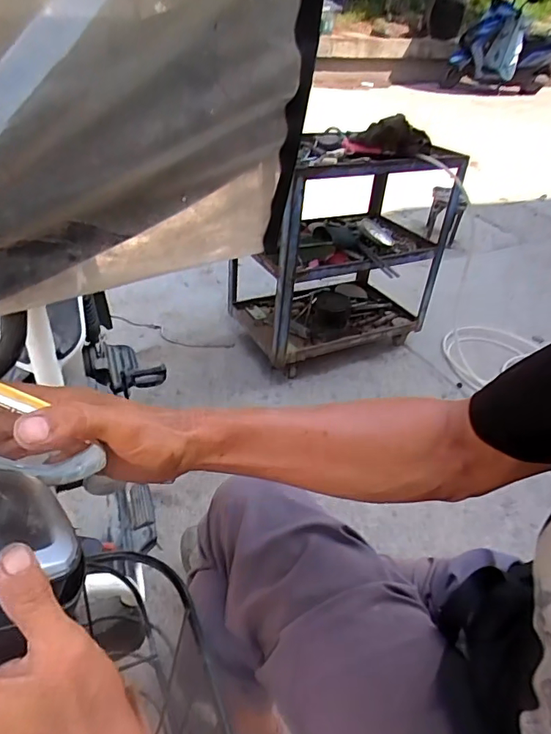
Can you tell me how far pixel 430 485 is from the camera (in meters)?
0.42

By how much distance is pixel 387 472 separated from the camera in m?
0.41

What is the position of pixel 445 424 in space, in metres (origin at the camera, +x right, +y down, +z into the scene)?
(0.145, 0.049, 0.420)

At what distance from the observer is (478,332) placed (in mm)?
2089

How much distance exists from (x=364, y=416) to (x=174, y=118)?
0.27 m

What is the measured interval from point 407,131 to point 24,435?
144.0cm

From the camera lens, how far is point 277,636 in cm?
47.8

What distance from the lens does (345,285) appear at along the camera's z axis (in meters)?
2.04

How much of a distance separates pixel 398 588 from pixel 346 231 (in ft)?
4.62

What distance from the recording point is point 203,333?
1868 mm

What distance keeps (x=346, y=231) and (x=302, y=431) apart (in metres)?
1.46

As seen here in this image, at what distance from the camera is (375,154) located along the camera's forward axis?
1.42 m

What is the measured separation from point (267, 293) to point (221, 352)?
295 mm

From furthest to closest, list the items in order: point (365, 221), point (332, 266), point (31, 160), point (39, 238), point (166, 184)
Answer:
point (365, 221), point (332, 266), point (166, 184), point (39, 238), point (31, 160)

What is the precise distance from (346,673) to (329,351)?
1308mm

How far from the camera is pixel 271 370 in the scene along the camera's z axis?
5.792 feet

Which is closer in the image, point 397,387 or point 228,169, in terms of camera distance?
point 228,169

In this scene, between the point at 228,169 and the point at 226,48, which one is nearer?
the point at 226,48

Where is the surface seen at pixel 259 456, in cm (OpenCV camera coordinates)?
(-1.2, 6.9, 37.7)

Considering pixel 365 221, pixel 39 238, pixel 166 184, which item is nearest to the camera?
pixel 39 238

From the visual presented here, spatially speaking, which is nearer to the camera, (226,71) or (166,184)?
(226,71)

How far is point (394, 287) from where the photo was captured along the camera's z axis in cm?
220.2

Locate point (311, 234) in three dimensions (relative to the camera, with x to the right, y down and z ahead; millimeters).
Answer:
(123, -460, 1701)
